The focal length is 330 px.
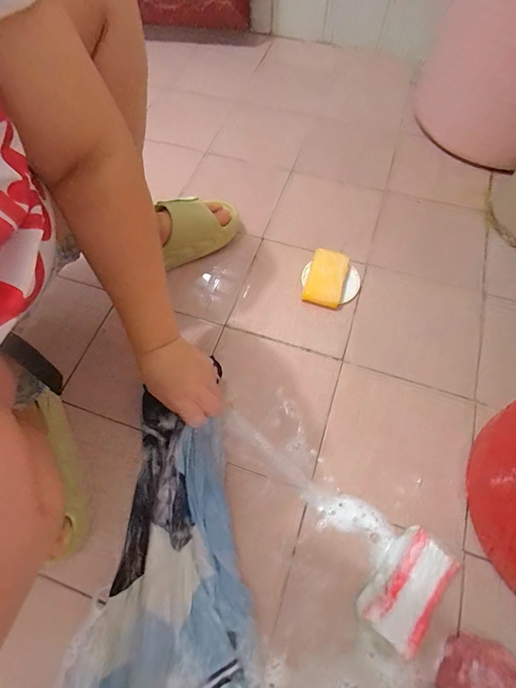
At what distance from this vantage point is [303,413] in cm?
50.3

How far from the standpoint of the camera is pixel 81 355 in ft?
1.784

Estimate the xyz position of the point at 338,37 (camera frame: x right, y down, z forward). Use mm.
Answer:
(204, -780, 846)

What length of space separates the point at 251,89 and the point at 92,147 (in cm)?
77.6

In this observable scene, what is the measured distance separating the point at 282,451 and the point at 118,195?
14.68 inches

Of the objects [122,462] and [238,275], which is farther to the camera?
[238,275]

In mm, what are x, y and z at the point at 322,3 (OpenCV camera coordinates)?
(156, -827, 810)

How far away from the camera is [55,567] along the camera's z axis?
423mm

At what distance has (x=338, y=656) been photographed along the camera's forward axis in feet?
1.251

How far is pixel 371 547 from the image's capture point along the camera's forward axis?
0.422 metres

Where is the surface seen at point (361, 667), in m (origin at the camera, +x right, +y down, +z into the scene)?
(0.117, 0.365, 0.376)

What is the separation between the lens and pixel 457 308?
1.921ft

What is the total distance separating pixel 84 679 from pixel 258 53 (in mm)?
1223

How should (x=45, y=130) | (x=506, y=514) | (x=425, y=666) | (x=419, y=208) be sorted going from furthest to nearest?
(x=419, y=208), (x=506, y=514), (x=425, y=666), (x=45, y=130)

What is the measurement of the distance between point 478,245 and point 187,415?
1.997 feet

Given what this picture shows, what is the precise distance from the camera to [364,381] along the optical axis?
52.4 cm

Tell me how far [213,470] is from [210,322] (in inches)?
9.38

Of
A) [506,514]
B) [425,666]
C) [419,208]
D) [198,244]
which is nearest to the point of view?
[425,666]

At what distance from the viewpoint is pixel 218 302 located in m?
0.580

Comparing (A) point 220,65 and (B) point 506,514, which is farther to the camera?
(A) point 220,65

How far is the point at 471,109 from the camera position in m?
0.940

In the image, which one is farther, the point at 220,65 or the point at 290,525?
the point at 220,65

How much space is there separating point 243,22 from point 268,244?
2.042ft
